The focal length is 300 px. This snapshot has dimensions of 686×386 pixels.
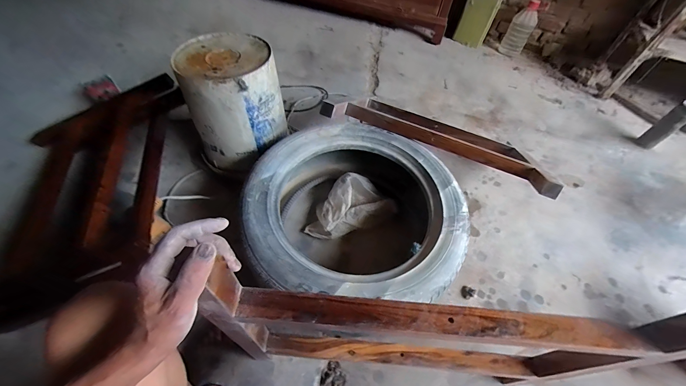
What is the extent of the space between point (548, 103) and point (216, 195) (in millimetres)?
1500

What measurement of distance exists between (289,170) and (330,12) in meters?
1.191

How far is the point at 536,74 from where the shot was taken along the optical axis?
59.36 inches

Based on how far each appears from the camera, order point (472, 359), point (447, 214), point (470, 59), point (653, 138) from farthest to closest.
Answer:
point (470, 59) > point (653, 138) > point (447, 214) > point (472, 359)

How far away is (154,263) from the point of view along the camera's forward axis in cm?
28.3

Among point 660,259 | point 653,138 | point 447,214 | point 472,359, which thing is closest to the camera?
point 472,359

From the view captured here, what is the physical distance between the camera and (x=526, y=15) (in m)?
1.456

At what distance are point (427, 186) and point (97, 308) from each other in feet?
2.354

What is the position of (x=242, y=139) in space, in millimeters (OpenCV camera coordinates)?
(-295, -155, 876)

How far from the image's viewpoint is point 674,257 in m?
0.970

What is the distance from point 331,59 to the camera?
1.483 meters

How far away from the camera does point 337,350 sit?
625mm

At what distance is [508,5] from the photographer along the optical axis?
59.36 inches

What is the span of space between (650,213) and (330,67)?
4.552 ft

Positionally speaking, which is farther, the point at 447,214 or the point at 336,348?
the point at 447,214

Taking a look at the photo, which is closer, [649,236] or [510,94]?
[649,236]

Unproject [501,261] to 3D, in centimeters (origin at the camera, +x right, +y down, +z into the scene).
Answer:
(48.8, 21.0, 91.9)

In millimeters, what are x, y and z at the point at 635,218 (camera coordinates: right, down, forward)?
(1021, 89, 1044)

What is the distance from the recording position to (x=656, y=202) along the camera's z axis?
3.561 ft

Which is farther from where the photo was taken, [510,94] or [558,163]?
[510,94]

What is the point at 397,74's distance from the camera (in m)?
1.427

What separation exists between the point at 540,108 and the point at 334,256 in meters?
1.183

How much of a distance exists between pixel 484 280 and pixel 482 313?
1.720 feet
